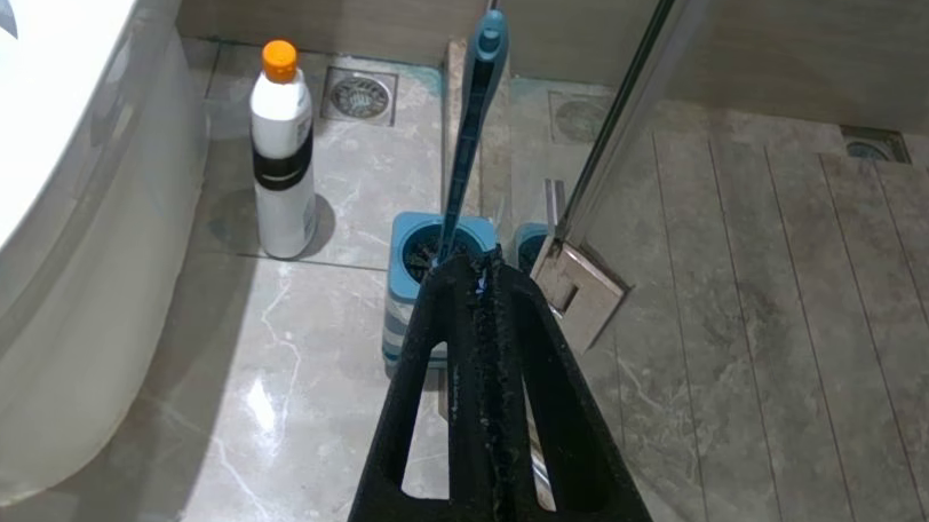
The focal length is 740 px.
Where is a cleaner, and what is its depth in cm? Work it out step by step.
Position in the image: (282, 150)
Opposite edges: (252, 149), (313, 148)
Size in the image = √((313 - 252)² + (149 - 148)²) = 61 px
Actual size ≈ 6.2 cm
Distance from the camera = focal length × actual size / size in the image = 740 × 6.2 / 61 = 75.2 cm
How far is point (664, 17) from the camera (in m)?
0.375
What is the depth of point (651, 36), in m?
0.389
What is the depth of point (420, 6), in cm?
96.5
